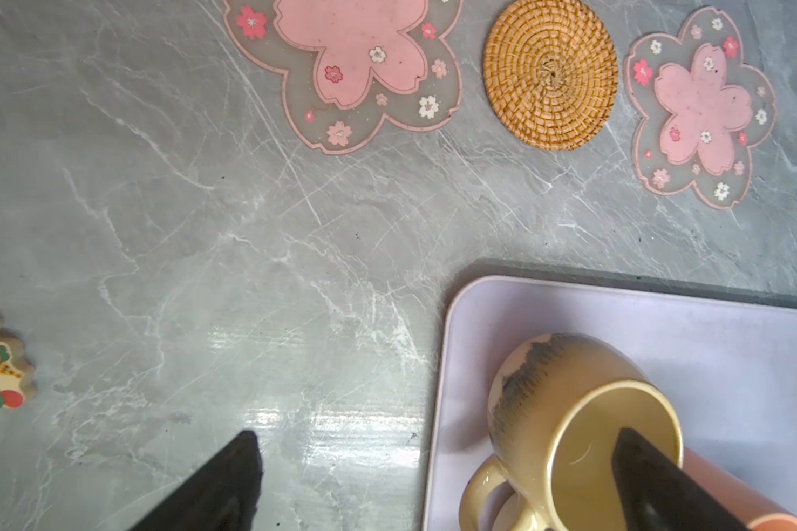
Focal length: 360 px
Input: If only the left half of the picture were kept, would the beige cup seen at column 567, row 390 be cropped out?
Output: Yes.
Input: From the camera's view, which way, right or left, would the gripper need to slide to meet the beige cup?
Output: Right.
